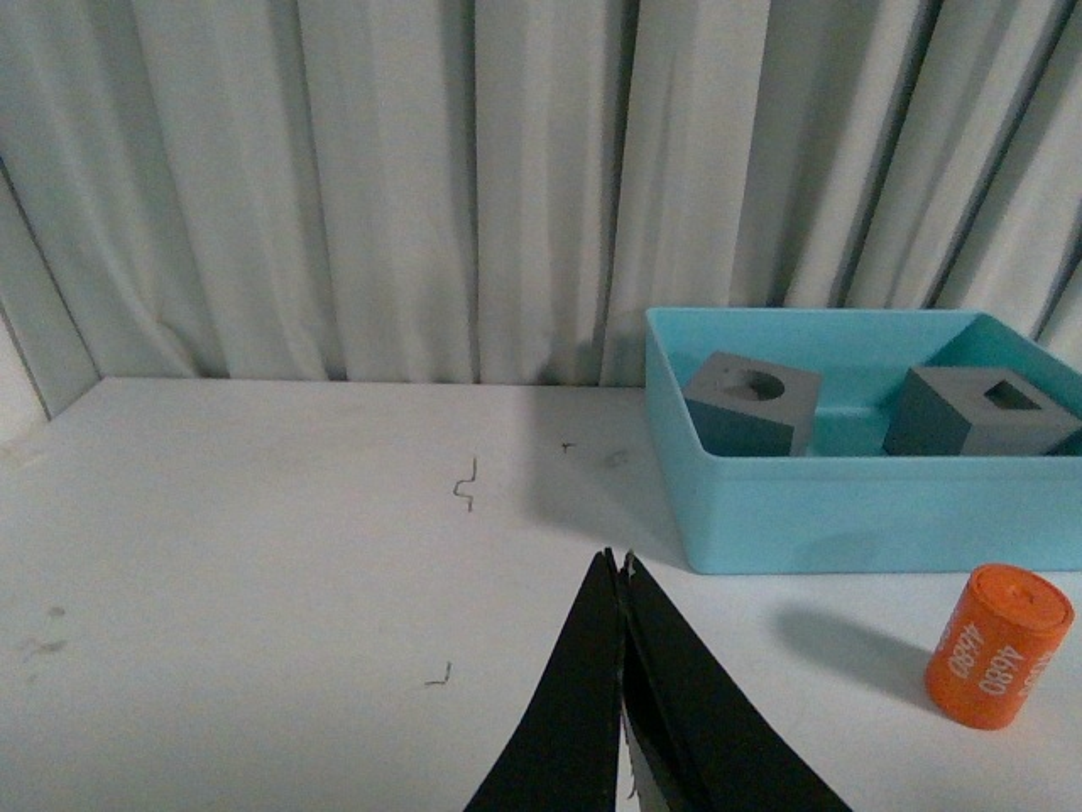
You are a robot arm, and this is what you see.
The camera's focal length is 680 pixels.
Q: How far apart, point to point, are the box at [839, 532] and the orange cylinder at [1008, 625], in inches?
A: Just about 4.7 inches.
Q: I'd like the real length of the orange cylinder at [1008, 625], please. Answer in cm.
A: It comes to about 8.9 centimeters.
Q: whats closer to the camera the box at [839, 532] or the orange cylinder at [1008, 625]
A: The orange cylinder is closest.
